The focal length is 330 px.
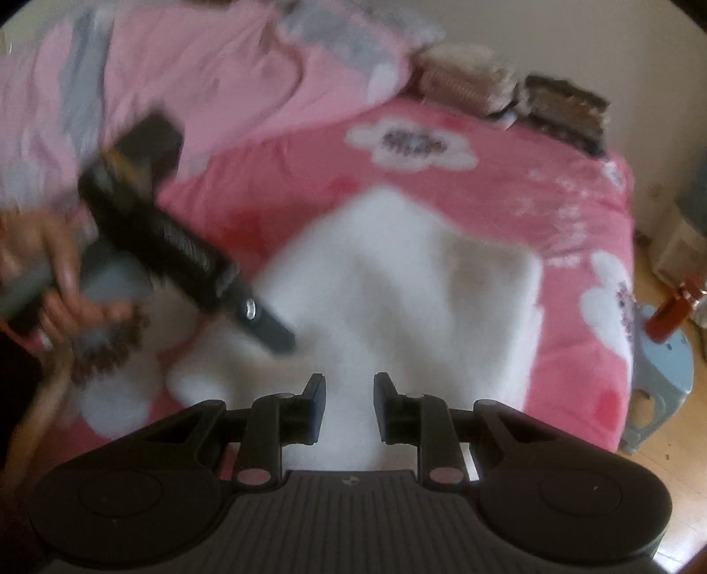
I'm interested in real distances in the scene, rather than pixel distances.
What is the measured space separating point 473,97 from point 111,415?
959 mm

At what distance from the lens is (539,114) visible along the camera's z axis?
0.69 meters

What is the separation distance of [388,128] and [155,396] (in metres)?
0.64

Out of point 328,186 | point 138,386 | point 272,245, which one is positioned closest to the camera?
point 138,386

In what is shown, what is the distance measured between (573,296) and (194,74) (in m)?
0.74

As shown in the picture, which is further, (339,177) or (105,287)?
(339,177)

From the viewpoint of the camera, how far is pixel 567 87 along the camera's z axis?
0.59m

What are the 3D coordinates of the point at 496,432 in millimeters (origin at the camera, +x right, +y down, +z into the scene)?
(36, 31, 72)

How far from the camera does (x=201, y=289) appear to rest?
0.17 meters

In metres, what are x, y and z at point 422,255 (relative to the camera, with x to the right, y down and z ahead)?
(0.062, -0.045, 0.284)

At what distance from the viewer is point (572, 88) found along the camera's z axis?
58.8cm

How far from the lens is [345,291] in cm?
24.5

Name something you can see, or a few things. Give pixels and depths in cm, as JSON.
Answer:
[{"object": "white fleece garment", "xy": [398, 283], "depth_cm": 25.4}]

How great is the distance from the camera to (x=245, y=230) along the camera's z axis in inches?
15.46

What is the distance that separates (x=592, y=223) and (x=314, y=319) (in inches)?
19.50

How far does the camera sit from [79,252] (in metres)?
0.16

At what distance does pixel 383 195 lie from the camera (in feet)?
1.10

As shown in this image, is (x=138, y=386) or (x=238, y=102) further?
(x=238, y=102)
